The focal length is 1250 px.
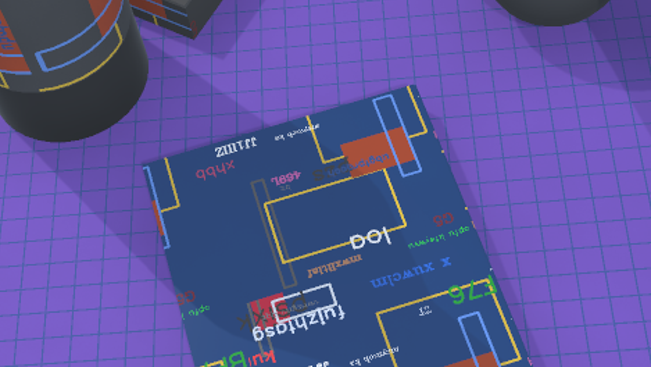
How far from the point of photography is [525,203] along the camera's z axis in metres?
0.539

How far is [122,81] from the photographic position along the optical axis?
1.854 ft

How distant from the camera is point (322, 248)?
0.517 metres

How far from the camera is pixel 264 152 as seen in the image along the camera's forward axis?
544 mm

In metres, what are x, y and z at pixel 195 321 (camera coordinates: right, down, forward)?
(-0.053, 0.056, 0.505)

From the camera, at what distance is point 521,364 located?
19.03 inches

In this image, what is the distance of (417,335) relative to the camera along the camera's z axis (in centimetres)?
49.3

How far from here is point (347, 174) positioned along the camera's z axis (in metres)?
0.534

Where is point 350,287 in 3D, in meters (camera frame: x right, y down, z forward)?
(0.010, 0.042, 0.507)

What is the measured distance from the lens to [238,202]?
1.745 ft
